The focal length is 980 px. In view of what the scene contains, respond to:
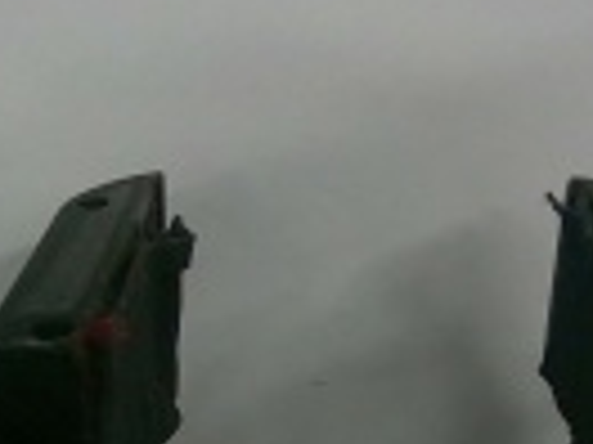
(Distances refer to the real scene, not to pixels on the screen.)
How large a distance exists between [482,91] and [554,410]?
1.75 inches

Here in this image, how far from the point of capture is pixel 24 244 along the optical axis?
0.121m

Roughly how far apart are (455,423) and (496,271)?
2.0 centimetres

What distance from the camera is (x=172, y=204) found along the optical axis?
12.5 cm

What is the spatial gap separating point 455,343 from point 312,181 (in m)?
0.028

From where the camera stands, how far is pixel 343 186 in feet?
0.415

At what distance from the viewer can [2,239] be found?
0.122 m

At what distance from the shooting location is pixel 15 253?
0.121 meters

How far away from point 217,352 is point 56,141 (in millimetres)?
36

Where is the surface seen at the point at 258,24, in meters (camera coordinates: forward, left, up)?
(0.137, 0.005, 0.028)

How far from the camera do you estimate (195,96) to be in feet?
0.432

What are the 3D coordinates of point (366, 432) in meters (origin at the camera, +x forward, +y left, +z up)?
(0.112, -0.008, -0.024)

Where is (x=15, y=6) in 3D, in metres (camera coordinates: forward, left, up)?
(0.137, 0.040, 0.031)

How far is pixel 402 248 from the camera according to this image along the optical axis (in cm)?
12.3

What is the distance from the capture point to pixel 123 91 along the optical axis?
132 millimetres

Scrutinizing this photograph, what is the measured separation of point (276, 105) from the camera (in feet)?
0.432
